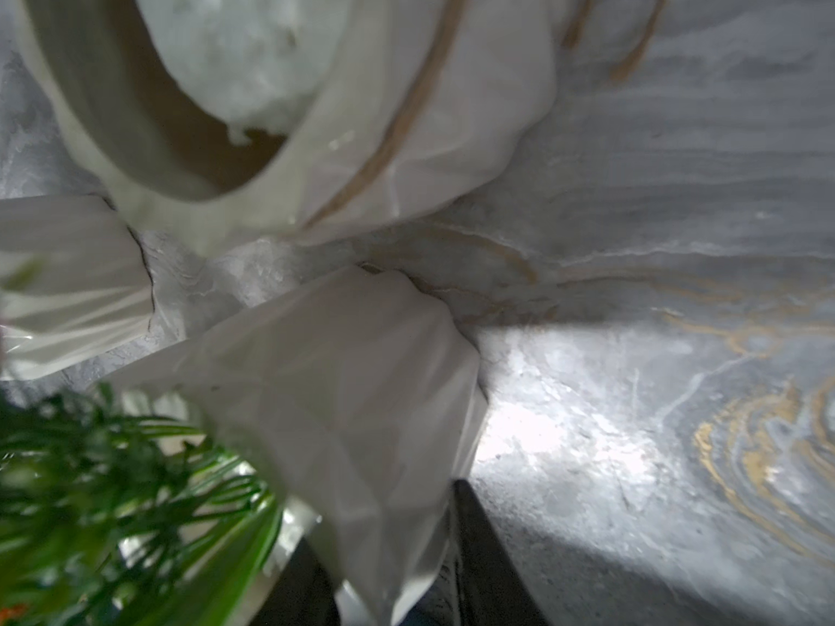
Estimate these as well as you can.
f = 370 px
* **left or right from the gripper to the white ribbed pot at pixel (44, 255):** left
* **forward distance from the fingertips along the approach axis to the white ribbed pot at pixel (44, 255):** 4.0 in
